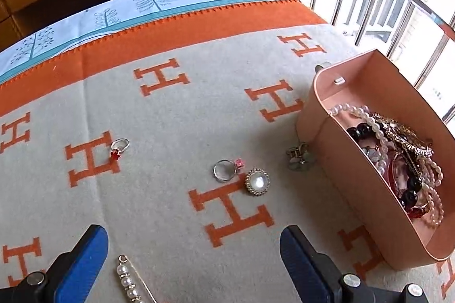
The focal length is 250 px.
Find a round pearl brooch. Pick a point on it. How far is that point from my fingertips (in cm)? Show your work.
Where the fingertips would meet: pixel (190, 227), depth ≈ 13.1 cm
Round pearl brooch: pixel (258, 181), depth ≈ 17.5 cm
Ahead = object depth - fingertip depth = 17.5 - 13.1 = 4.4 cm
Right of the fingertips ≈ 4.9 cm
Down from the fingertips ≈ -2.1 cm
Distance = sqrt(ahead^2 + right^2 + down^2) = sqrt(4.4^2 + 4.9^2 + (-2.1)^2) = 6.9 cm
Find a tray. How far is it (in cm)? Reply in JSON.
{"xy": [326, 139], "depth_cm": 15.9}
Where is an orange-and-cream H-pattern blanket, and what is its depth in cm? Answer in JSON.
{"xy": [31, 196], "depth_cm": 18.5}
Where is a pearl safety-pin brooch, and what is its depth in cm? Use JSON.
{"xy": [138, 291], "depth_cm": 14.7}
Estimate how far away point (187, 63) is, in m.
0.24
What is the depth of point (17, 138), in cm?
21.9
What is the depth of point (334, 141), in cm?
15.1
